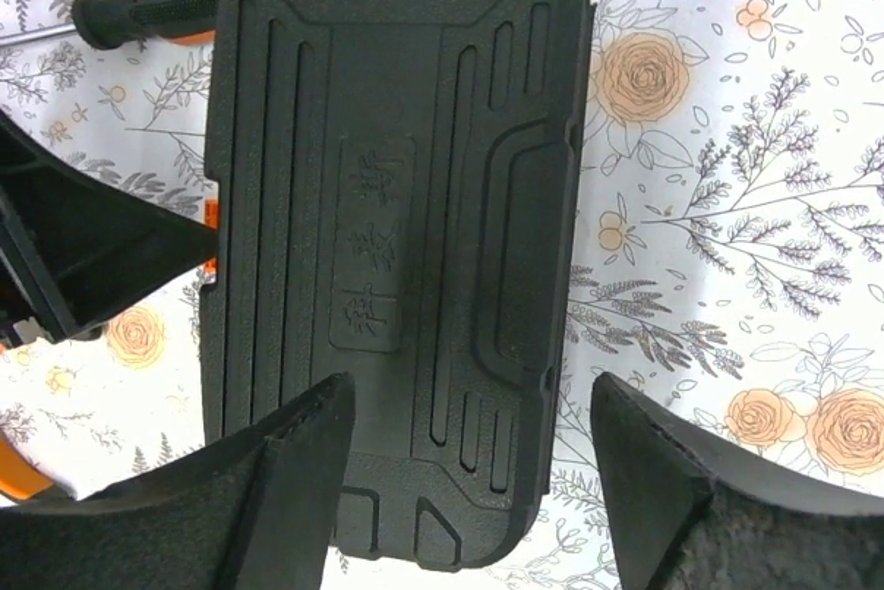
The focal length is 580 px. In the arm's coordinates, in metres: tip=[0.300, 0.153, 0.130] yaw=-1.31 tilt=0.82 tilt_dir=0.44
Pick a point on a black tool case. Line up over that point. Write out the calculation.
Black tool case: at (398, 103)
Spot straight below the gripper: (502, 355)
Offset right in the picture ≈ -0.038 m
Offset up in the picture ≈ 0.090 m
Picture right, in the arm's axes = (cos(yaw), sin(yaw)) = (cos(-1.31), sin(-1.31)) = (0.258, -0.966)
Picture up, in the arm's axes = (-sin(yaw), cos(yaw)) = (0.966, 0.258)
Move = offset right × picture right + offset up × picture up = -0.038 × (0.258, -0.966) + 0.090 × (0.966, 0.258) = (0.077, 0.060) m
Goal = tip + move = (0.300, 0.153) + (0.077, 0.060) = (0.377, 0.213) m
Distance to move = √(0.077² + 0.060²) = 0.098 m
Lined up to begin with (within 0.02 m)? 0.098 ≥ 0.02, so no
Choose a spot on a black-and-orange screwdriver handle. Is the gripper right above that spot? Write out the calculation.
Black-and-orange screwdriver handle: at (173, 6)
Spot straight below the gripper: (502, 355)
Offset right in the picture ≈ -0.156 m
Offset up in the picture ≈ 0.149 m
Picture right, in the arm's axes = (cos(yaw), sin(yaw)) = (cos(-1.31), sin(-1.31)) = (0.258, -0.966)
Picture up, in the arm's axes = (-sin(yaw), cos(yaw)) = (0.966, 0.258)
Move = offset right × picture right + offset up × picture up = -0.156 × (0.258, -0.966) + 0.149 × (0.966, 0.258) = (0.104, 0.189) m
Goal = tip + move = (0.300, 0.153) + (0.104, 0.189) = (0.404, 0.342) m
Distance to move = √(0.104² + 0.189²) = 0.216 m
Lined up (within 0.02 m)? 0.216 ≥ 0.02, so no
